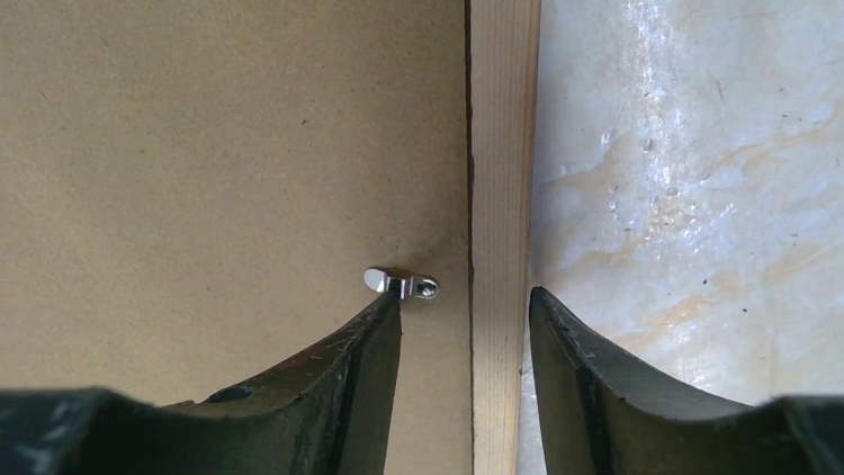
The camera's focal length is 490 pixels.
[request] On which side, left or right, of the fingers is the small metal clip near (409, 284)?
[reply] It's left for the small metal clip near (409, 284).
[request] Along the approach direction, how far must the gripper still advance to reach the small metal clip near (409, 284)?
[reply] The small metal clip near (409, 284) is 6 millimeters ahead.
